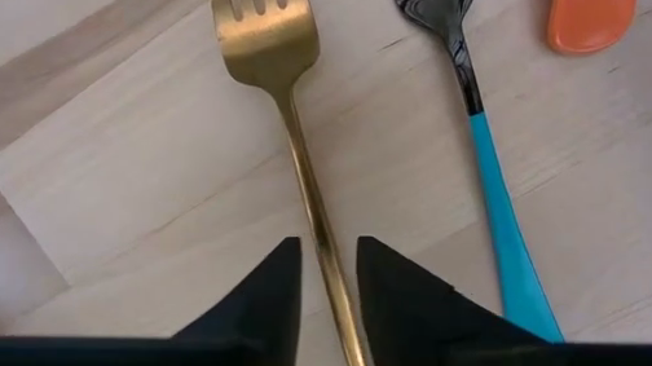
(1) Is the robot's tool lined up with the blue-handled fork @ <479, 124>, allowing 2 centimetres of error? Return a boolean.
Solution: False
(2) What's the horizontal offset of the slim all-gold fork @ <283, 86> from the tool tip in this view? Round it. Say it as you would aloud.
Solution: Left by one centimetre
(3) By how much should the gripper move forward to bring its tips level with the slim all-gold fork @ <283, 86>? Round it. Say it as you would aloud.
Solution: Two centimetres
